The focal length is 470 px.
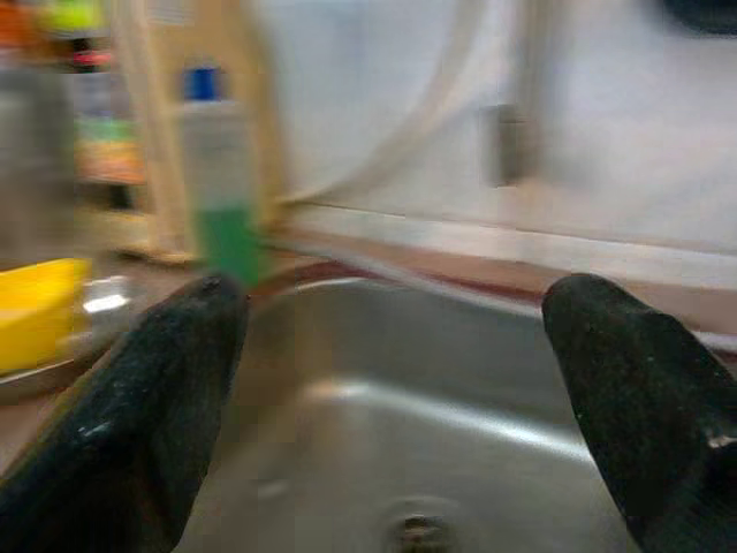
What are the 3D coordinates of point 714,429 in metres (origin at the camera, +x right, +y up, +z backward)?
(0.043, -0.019, -0.056)

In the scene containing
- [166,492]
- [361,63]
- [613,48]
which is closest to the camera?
[166,492]

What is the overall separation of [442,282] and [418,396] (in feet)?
0.429

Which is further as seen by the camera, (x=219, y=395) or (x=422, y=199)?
(x=422, y=199)

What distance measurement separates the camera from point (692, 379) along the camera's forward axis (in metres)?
0.062

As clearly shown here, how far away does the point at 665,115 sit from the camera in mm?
382

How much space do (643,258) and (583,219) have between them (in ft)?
0.208

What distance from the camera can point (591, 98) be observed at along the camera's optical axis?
399 mm

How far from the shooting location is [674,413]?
62 millimetres

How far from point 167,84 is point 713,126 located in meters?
0.452

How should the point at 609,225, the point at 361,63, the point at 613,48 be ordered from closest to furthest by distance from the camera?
the point at 613,48 → the point at 609,225 → the point at 361,63

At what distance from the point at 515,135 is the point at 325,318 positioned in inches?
10.06

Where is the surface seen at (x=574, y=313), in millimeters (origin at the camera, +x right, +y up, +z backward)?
(39, -8, -88)

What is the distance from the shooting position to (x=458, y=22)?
42.4 cm

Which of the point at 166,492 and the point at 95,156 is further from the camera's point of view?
the point at 95,156

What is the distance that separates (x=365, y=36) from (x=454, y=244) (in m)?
0.234

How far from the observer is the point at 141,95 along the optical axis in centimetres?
39.7

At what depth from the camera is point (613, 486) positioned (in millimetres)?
76

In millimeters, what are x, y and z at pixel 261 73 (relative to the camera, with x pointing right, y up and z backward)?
(-116, 220, -513)

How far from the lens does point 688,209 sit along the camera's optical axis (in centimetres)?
39.7

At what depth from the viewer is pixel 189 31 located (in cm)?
40.8

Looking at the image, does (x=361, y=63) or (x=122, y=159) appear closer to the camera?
(x=122, y=159)

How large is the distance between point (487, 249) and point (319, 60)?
27.3cm
